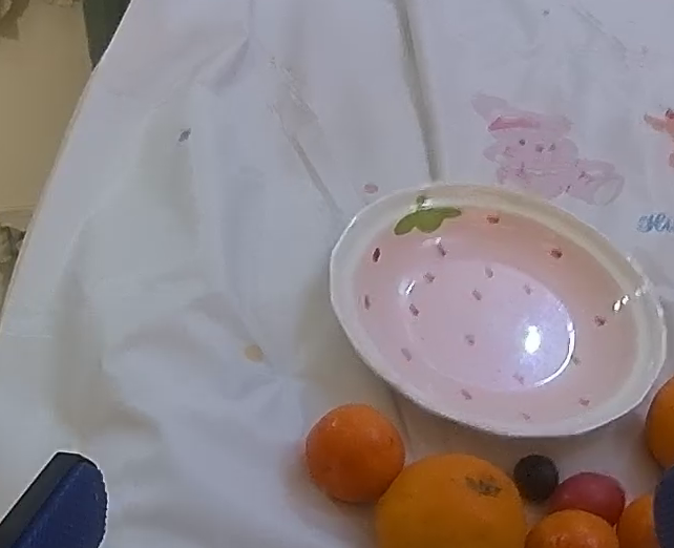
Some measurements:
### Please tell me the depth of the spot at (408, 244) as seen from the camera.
15.9 in

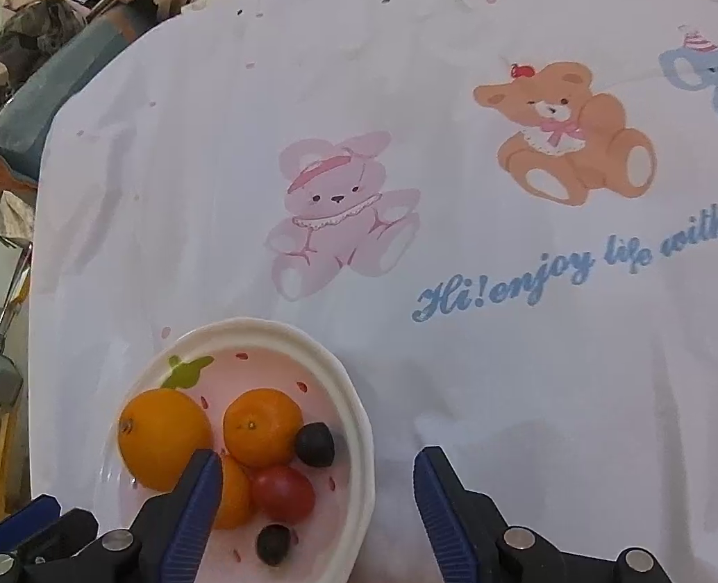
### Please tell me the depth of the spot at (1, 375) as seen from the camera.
52.2 in

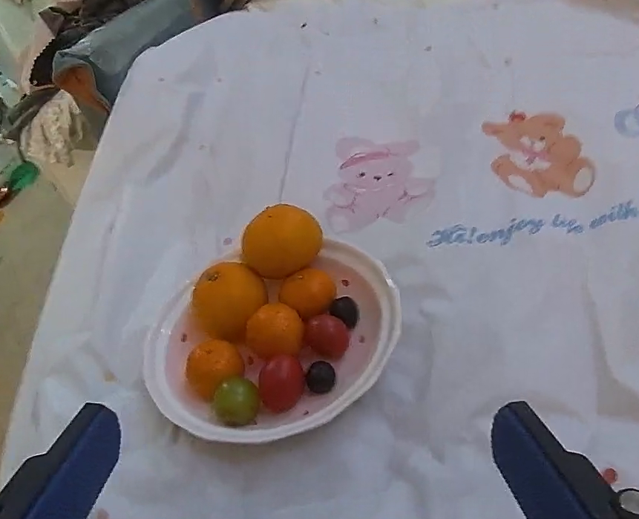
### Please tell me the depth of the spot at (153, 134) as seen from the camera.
21.7 in

